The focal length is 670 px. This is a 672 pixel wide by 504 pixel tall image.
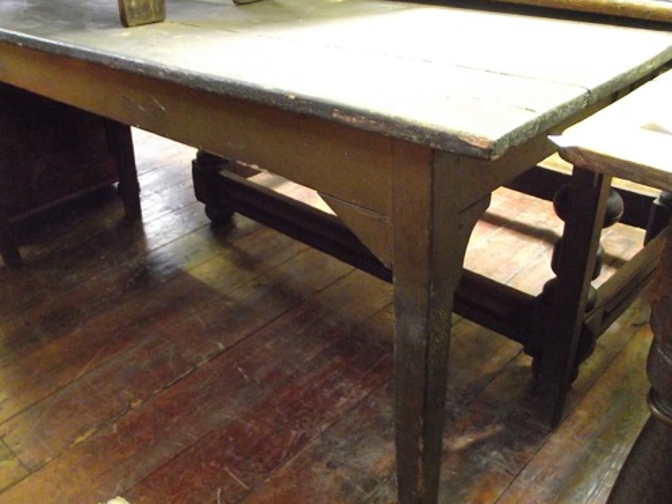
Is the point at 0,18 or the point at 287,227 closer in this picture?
the point at 0,18

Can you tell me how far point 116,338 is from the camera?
168 centimetres

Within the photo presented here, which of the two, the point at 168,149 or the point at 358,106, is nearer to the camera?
the point at 358,106

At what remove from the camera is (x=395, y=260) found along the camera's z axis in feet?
2.70

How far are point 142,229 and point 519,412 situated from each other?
138 cm

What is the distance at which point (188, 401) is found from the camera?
147 centimetres

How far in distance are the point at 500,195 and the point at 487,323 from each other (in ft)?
3.46

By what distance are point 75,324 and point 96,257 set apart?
1.21 feet

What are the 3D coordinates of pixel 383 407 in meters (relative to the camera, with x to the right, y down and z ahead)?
(0.10, 0.33, 1.44)

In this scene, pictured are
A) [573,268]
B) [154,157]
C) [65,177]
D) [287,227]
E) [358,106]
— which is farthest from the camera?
[154,157]

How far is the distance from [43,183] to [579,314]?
1.73 meters

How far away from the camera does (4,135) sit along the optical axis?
201cm

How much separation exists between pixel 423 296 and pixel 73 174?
1.80 m

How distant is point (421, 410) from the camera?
0.91 metres

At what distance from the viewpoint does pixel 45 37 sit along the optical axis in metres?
1.13

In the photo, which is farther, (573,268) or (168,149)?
(168,149)

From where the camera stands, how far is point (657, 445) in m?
0.79

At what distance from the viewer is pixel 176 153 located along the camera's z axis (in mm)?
2841

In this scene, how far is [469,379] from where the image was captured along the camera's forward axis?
1522mm

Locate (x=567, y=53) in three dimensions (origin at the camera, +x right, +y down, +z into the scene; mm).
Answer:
(302, -260, 901)

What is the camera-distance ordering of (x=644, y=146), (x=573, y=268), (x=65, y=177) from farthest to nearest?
(x=65, y=177) → (x=573, y=268) → (x=644, y=146)

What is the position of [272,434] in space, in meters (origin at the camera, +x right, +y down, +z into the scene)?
(-0.13, 0.38, 1.37)

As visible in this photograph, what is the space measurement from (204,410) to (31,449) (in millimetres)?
363
